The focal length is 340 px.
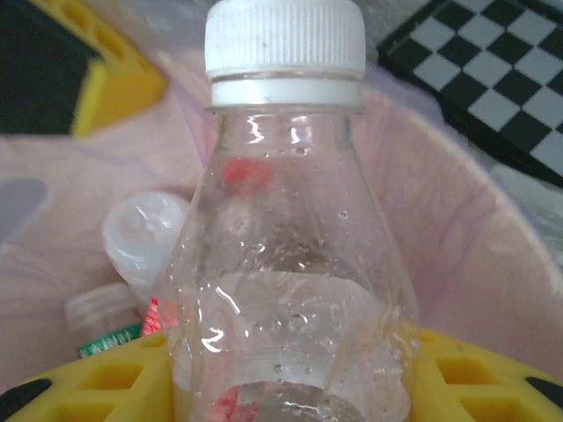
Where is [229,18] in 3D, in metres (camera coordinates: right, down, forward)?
(-0.010, -0.037, 0.065)

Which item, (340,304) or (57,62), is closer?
(340,304)

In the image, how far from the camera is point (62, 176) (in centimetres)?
17.1

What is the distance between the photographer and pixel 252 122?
0.222 ft

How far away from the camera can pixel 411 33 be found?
1.417 ft

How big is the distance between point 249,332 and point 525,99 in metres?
0.45

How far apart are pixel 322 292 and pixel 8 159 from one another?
15.4cm

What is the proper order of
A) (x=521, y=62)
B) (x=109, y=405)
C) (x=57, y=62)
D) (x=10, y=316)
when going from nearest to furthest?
1. (x=109, y=405)
2. (x=57, y=62)
3. (x=10, y=316)
4. (x=521, y=62)

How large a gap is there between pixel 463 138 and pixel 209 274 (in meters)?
0.44

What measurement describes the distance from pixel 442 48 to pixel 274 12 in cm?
43.9

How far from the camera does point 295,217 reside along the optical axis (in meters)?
0.07

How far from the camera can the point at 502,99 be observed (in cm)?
38.5

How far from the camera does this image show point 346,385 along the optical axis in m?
0.06

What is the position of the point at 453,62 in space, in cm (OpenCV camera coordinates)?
(20.5, -17.9, 40.9)

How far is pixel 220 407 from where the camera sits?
0.06 metres

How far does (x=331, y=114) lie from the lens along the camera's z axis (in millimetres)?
68

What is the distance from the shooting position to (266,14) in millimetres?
62

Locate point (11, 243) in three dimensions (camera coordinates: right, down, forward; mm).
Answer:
(-145, 17, 182)

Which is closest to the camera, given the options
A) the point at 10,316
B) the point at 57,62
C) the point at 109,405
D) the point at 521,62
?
the point at 109,405

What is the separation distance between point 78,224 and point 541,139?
43.7 cm

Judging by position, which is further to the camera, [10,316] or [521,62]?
[521,62]

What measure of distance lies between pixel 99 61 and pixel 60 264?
147mm

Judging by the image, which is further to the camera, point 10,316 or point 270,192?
point 10,316
